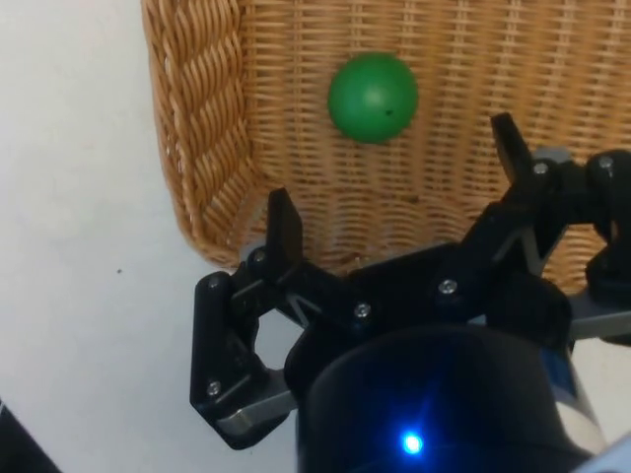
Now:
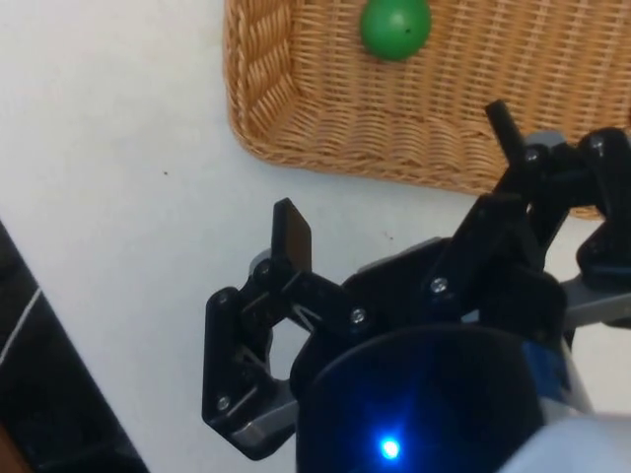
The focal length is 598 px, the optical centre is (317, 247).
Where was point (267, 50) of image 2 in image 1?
[218, 137]
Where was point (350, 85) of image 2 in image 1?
[324, 165]
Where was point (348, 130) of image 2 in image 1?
[327, 217]
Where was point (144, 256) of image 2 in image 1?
[105, 362]
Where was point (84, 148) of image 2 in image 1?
[19, 250]
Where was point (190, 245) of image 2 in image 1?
[157, 348]
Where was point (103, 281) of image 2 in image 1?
[62, 390]
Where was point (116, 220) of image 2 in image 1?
[68, 325]
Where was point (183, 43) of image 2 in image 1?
[119, 127]
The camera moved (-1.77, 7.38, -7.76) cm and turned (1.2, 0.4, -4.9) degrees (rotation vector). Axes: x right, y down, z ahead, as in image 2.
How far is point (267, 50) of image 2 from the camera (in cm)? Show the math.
In image 1: (218, 137)
Lens distortion: small
Corrected for the turn = (218, 137) rotated by (-1.2, -0.4, 4.9) degrees = (223, 142)
Shift in y = 142 − 50 = 92 px
Pixels from centre = 142 − 247 = -105 px
Depth = (focal length × move down − pixels from centre × move ahead) ÷ shift = (598 × 7.38 − (-105) × (-7.76)) ÷ 92 = (4413.24 − 814.8) ÷ 92 = 3598.44 ÷ 92 = 39.1 cm
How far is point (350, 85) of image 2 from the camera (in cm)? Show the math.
In image 1: (324, 165)
Lens distortion: small
Corrected for the turn = (324, 165) rotated by (-1.2, -0.4, 4.9) degrees = (326, 178)
Shift in y = 178 − 85 = 93 px
Pixels from centre = 178 − 247 = -69 px
Depth = (focal length × move down − pixels from centre × move ahead) ÷ shift = (598 × 7.38 − (-69) × (-7.76)) ÷ 93 = (4413.24 − 535.44) ÷ 93 = 3877.8 ÷ 93 = 41.7 cm
